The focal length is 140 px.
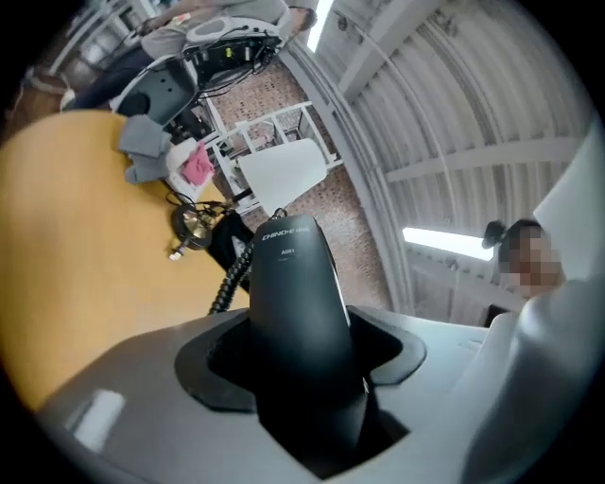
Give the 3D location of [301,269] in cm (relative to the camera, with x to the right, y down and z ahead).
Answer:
(0.1, 2.1, 9.5)

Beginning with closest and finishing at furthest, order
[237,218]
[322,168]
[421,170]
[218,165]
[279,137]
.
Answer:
[322,168] < [237,218] < [421,170] < [279,137] < [218,165]

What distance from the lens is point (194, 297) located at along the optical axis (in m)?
0.24

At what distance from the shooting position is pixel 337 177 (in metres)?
2.38

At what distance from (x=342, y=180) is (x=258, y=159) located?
2.47 m

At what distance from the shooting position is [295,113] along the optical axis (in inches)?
81.01

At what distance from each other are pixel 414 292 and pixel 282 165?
389.4 centimetres

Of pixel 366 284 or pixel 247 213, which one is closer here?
pixel 247 213

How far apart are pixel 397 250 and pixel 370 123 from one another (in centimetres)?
234.9

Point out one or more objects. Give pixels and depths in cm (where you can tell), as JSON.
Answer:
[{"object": "handset", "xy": [293, 293], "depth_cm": 8.7}, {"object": "cord", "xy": [226, 280]}]

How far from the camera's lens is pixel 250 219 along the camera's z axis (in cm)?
230.8

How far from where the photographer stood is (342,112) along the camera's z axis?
180.9 centimetres

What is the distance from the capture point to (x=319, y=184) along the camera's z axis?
235.8 centimetres

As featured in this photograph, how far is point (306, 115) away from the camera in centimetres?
153.1

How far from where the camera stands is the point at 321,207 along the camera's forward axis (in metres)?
2.43

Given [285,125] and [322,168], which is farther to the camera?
[285,125]

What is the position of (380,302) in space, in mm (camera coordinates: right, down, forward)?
(1931, 1555, 2974)

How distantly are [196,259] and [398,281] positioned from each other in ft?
11.85
